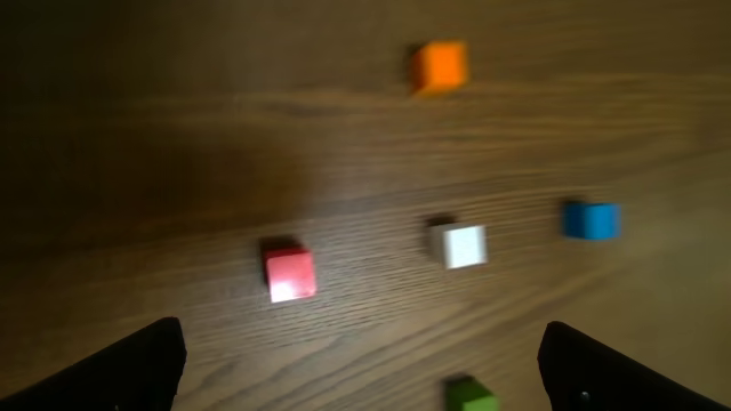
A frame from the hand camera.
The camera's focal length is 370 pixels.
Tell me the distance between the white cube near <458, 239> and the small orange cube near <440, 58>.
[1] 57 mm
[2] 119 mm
[2] 119 mm
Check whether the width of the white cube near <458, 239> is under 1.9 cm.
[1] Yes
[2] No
[2] No
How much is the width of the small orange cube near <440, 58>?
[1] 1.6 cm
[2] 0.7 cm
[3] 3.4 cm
[3] 3.4 cm
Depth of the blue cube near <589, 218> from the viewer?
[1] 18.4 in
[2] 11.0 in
[2] 11.0 in
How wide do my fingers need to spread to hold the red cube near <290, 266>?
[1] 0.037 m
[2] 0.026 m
[2] 0.026 m
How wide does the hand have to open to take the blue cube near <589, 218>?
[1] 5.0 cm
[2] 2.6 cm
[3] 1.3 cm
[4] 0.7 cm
[2] 2.6 cm
